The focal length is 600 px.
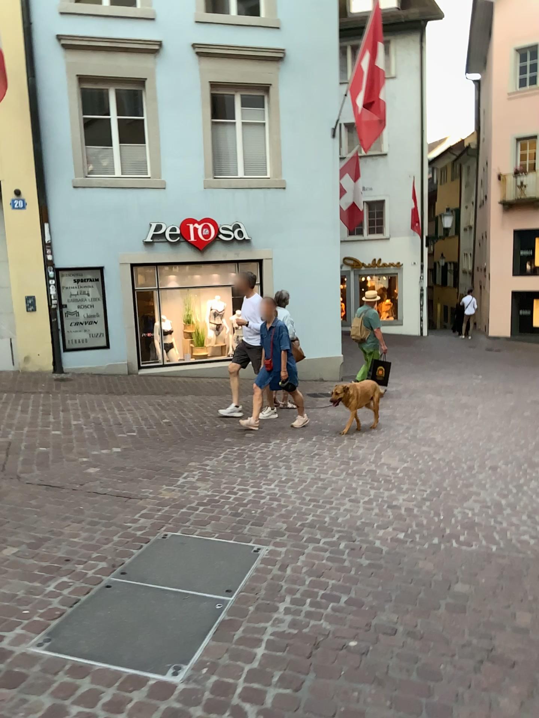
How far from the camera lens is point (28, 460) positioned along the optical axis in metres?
4.66

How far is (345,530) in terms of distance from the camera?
3705 mm

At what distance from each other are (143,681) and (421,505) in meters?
2.64

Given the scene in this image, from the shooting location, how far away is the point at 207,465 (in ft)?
16.0

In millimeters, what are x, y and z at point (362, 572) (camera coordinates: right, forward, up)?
(491, 3123, -1157)

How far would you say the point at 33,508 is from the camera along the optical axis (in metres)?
3.70

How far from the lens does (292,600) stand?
2775mm

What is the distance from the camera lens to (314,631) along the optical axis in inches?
99.3

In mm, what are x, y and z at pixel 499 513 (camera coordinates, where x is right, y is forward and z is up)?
(1630, 4207, -1144)

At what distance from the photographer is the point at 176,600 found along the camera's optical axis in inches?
107

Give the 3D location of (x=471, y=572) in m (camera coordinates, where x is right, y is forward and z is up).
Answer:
(1.09, 3.21, -1.19)

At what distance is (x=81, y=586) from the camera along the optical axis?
2.79 meters

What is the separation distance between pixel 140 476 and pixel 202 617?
1.99 metres

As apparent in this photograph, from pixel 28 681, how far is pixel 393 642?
1.41 meters

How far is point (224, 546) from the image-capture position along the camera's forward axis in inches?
131
